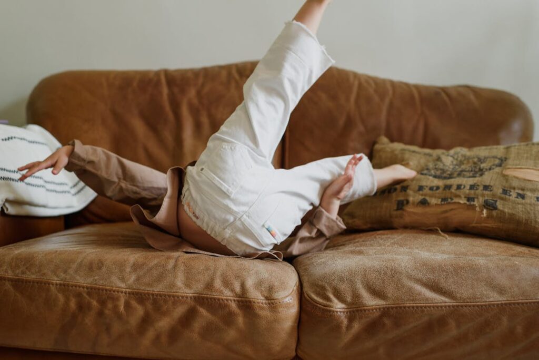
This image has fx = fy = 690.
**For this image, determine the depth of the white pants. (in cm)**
153 cm

